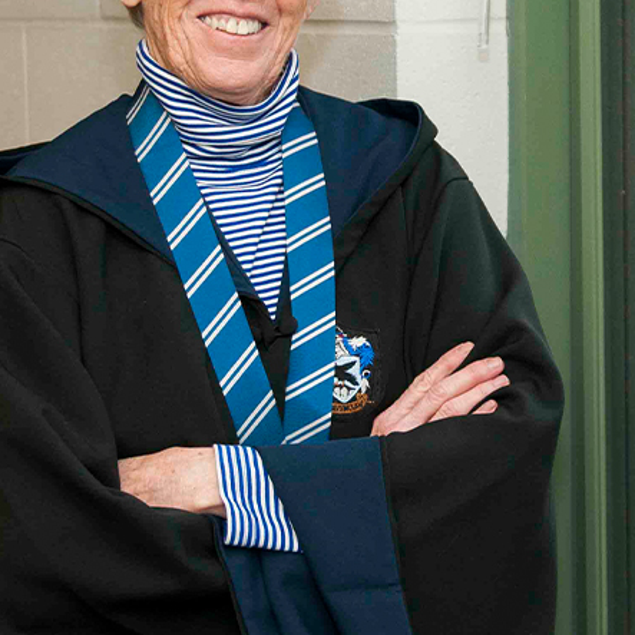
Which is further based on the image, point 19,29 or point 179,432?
point 19,29

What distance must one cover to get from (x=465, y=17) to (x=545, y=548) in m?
0.65

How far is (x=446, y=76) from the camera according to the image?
1.73 meters

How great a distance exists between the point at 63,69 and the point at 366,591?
3.59 feet

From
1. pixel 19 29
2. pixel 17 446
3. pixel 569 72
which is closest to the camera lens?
pixel 17 446

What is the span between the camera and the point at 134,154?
1447 millimetres

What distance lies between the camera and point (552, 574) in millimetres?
1443

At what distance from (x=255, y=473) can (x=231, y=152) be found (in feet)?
1.08

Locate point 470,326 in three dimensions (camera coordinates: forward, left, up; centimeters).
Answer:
(144, -15, -1)

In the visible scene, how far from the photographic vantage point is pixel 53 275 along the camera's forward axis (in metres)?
1.37

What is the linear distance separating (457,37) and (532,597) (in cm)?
67

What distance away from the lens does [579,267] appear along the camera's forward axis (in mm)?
1804

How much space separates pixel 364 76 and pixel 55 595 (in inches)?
29.1

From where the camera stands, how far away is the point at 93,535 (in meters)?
1.29

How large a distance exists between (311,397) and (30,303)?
28cm

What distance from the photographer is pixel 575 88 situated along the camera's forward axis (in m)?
1.77

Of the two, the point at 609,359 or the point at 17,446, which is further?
the point at 609,359

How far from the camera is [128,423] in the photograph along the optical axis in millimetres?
1393

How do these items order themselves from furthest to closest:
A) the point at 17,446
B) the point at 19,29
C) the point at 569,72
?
the point at 19,29
the point at 569,72
the point at 17,446

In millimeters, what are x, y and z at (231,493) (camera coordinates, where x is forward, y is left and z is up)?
(1332, 76, -157)

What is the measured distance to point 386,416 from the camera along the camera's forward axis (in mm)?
1427

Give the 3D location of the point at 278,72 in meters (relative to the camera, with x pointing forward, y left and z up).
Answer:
(1.47, 0.04, 0.24)
